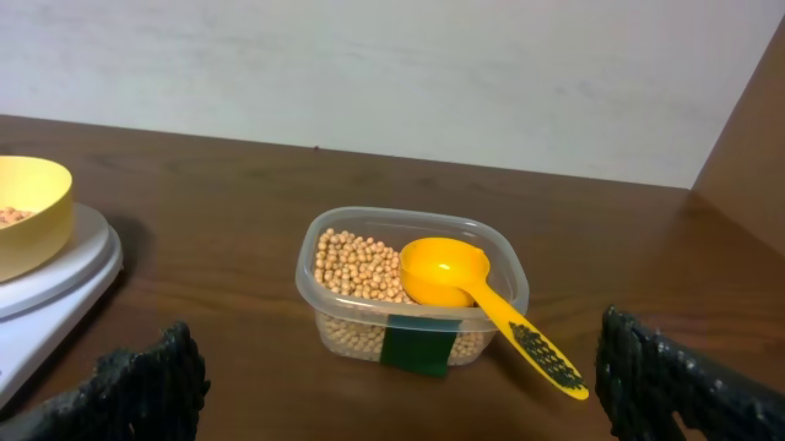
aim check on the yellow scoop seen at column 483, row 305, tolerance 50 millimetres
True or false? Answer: False.
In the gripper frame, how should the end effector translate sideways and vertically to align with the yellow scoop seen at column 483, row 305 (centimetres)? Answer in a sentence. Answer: In the gripper frame, pointing the fingers straight at the yellow scoop seen at column 483, row 305 calls for a shift of 5.8 centimetres to the right and 7.9 centimetres down.
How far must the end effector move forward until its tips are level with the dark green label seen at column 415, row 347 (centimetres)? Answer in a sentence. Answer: Moving straight along its axis, the tool tip reaches the level of the dark green label seen at column 415, row 347 after 13.7 centimetres.
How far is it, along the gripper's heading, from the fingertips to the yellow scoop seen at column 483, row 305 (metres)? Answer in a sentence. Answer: Ignoring sideways offset, the yellow scoop seen at column 483, row 305 is ahead of the fingertips along the approach axis by 0.129 metres.
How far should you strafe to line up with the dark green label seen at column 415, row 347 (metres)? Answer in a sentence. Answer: Laterally, the dark green label seen at column 415, row 347 lies away from the gripper tips by 0.017 metres to the right.
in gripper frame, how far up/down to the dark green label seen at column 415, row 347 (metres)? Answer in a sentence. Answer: The up/down move of the end effector in its own frame that lines it up with the dark green label seen at column 415, row 347 is 0.120 metres down.
